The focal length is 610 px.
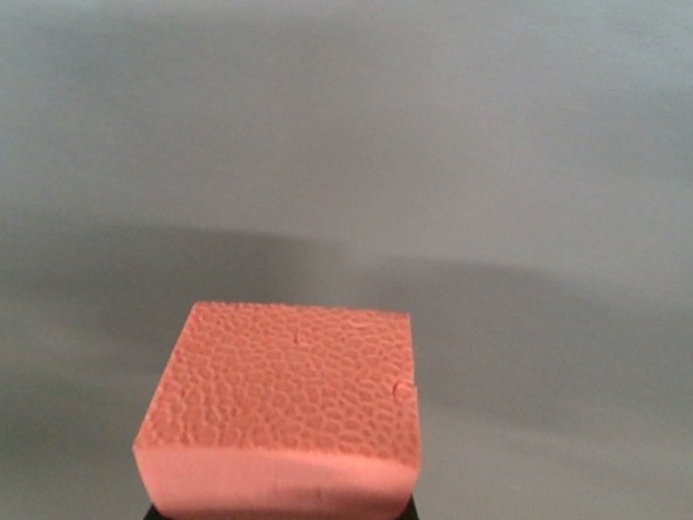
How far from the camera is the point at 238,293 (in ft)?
0.89

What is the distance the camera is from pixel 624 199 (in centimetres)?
23.7

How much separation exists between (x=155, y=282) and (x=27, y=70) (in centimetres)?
10.3

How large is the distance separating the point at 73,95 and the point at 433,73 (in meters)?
0.15

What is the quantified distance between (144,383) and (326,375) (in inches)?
7.23

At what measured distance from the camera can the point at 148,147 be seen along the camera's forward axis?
251 mm

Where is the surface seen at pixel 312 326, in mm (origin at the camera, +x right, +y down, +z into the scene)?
(-9, 17, 158)

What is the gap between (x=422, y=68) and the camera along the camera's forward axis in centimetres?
22.9

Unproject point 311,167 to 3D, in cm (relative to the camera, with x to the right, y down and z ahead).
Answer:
(-1.4, -3.7, 24.7)

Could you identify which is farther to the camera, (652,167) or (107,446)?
(107,446)

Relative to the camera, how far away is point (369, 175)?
246 mm

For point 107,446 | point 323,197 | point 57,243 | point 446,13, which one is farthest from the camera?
point 107,446

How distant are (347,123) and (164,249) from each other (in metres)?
0.10

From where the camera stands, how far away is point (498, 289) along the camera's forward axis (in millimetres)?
256

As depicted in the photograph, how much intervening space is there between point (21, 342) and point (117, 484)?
0.305ft

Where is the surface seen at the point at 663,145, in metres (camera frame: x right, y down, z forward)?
(0.117, -0.042, 0.228)

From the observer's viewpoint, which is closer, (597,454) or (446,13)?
(446,13)

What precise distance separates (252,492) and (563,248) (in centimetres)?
17.0

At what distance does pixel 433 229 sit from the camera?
250 mm

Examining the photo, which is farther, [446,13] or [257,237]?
[257,237]

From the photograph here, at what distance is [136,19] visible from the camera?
23.4 centimetres

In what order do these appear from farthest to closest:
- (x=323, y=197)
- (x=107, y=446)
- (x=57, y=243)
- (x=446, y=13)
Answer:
(x=107, y=446) > (x=57, y=243) > (x=323, y=197) > (x=446, y=13)

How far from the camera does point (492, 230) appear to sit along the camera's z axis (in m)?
0.25
